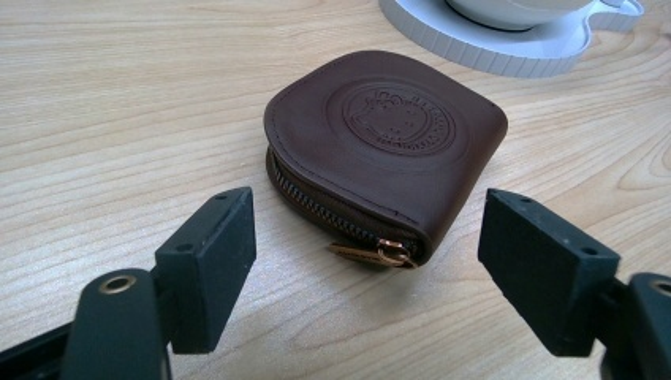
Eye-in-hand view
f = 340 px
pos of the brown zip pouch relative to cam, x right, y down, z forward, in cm [2.0, -2.2, 13.8]
